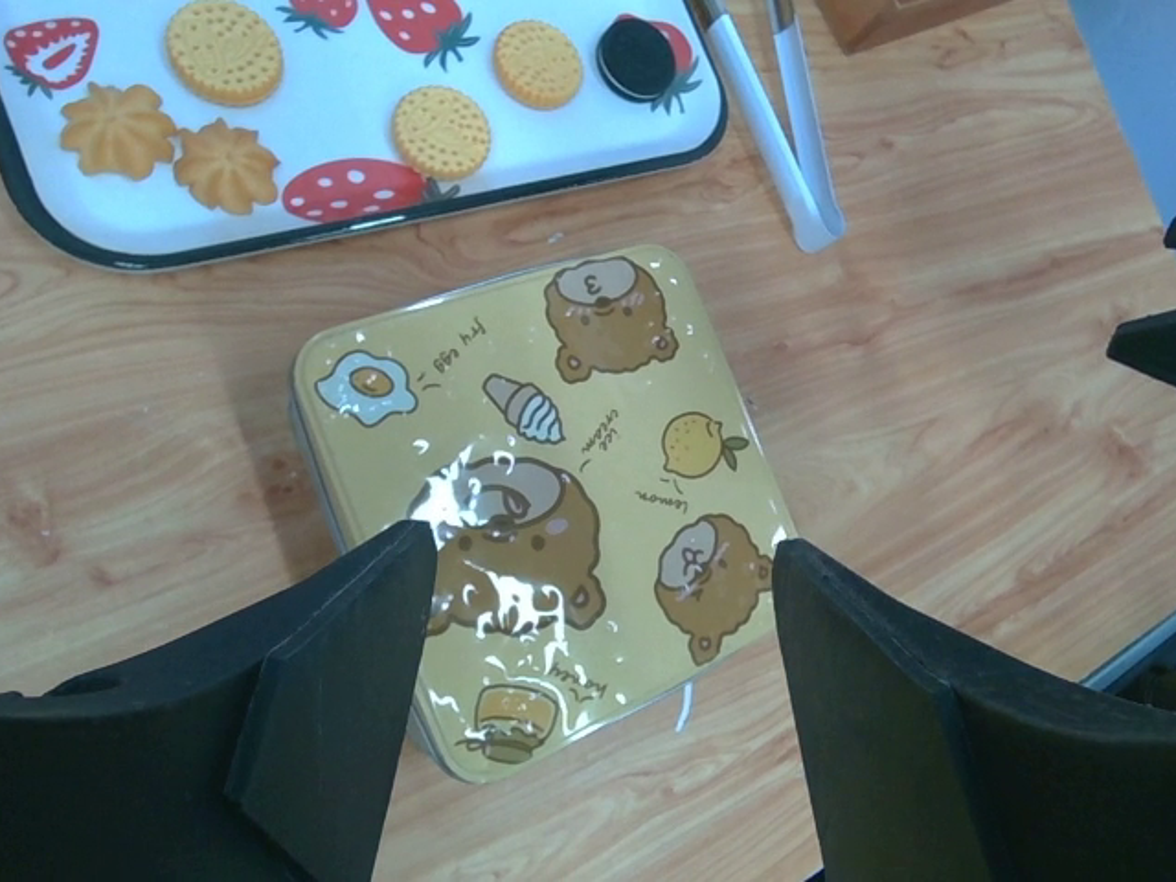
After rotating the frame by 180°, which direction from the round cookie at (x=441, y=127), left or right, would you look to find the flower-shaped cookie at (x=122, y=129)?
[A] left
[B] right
B

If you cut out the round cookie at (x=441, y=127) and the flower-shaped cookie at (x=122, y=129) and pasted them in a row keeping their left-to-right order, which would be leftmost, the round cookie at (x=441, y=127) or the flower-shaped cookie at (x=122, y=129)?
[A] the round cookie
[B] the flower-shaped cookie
B

